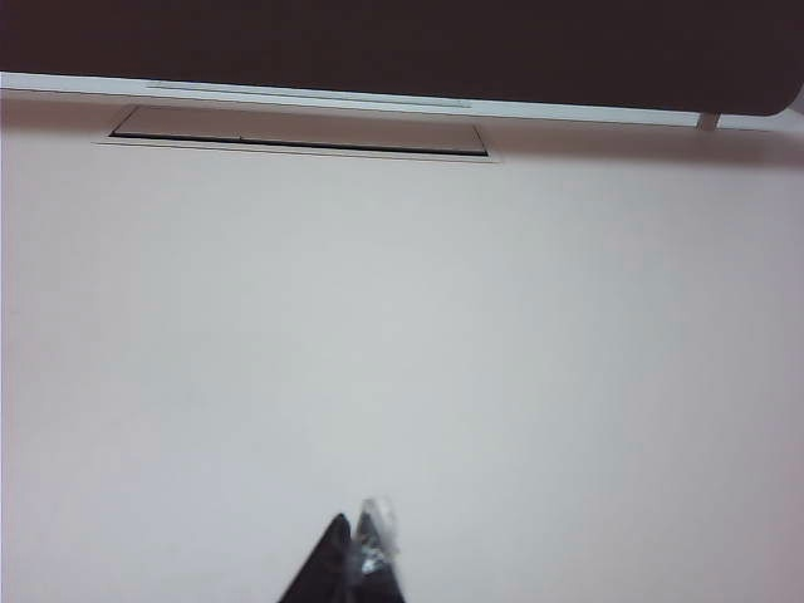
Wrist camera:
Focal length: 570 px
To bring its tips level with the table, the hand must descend 0.126 m.
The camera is 0.212 m above the table.
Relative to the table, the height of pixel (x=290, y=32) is 0.082 m.
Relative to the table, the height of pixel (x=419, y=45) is 0.078 m.
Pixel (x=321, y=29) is 0.087 m above the table.
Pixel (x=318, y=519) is 0.000 m above the table.
